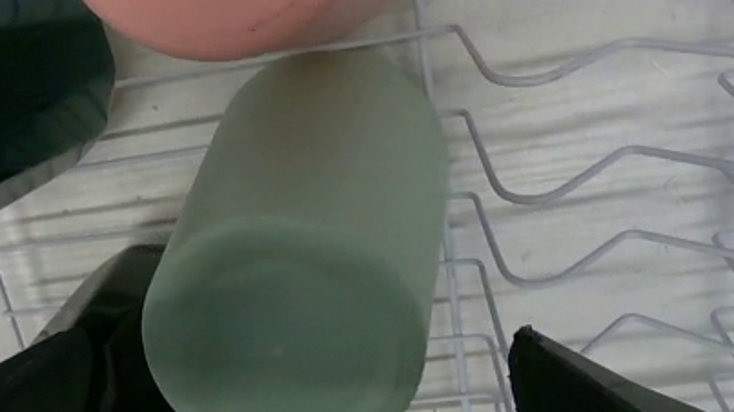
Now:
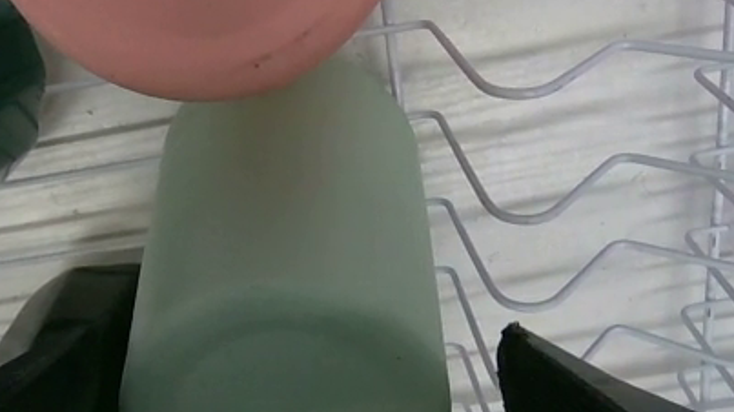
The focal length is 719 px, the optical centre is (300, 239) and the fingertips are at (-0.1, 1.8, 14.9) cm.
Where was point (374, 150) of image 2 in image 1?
[382, 127]
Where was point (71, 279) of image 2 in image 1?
[127, 256]
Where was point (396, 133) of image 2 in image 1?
[415, 118]
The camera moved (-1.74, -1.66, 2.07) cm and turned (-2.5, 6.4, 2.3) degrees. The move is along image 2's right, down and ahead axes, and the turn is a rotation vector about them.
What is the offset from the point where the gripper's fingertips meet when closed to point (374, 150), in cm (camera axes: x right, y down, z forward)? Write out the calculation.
Same point in image 1: (382, 127)
Lens distortion: small
With the camera's turn undone = (382, 127) rotated by (2.5, -6.4, -2.3) degrees = (296, 94)
Disparity in x = 296 − 374 = -78 px
Pixels from centre = 296 − 300 = -4 px
Depth = (focal length × move right − pixels from centre × move ahead) / disparity = (719 × (-1.74) − (-4) × 2.07) / (-78) = (-1251.06 − (-8.28)) / (-78) = -1242.78 / (-78) = 15.9 cm
Right of the camera = (x − centre x) × depth / focal length = (374 − 300) × 15.9 / 719 = 1.6 cm
Down from the camera = (y − centre y) × depth / focal length = (150 − 239) × 15.9 / 719 = -2.0 cm
Offset = (right, down, depth) − fingertips = (1.6, -2.0, 15.9) − (-0.1, 1.8, 14.9) = (1.7, -3.8, 1.0) cm
If I closed now, would that point be between the fingertips? no
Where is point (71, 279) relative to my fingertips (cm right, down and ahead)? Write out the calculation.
Same point in image 1: (127, 256)
Lens distortion: small
With the camera's turn undone = (127, 256) rotated by (2.5, -6.4, -2.3) degrees = (40, 233)
Disparity in y = 233 − 279 = -46 px
Pixels from centre = 233 − 239 = -6 px
Depth = (focal length × move down − pixels from centre × move ahead) / disparity = (719 × (-1.66) − (-6) × 2.07) / (-46) = (-1193.54 − (-12.42)) / (-46) = -1181.12 / (-46) = 25.7 cm
Right of the camera = (x − centre x) × depth / focal length = (71 − 300) × 25.7 / 719 = -8.2 cm
Down from the camera = (y − centre y) × depth / focal length = (279 − 239) × 25.7 / 719 = 1.4 cm
Offset = (right, down, depth) − fingertips = (-8.2, 1.4, 25.7) − (-0.1, 1.8, 14.9) = (-8.1, -0.4, 10.8) cm
If I closed now, would that point be between the fingertips? no
